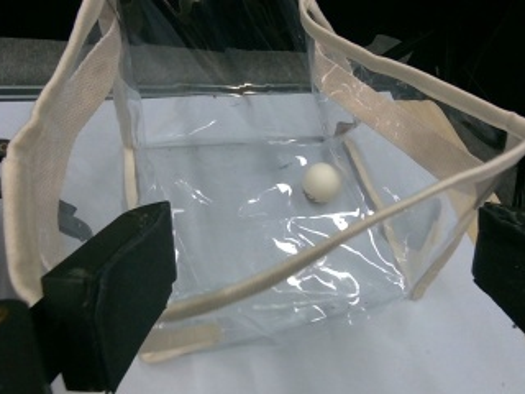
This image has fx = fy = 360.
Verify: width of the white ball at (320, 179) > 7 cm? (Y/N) N.
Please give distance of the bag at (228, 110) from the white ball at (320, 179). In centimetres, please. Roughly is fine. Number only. 14
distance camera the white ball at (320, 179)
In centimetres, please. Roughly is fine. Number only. 36
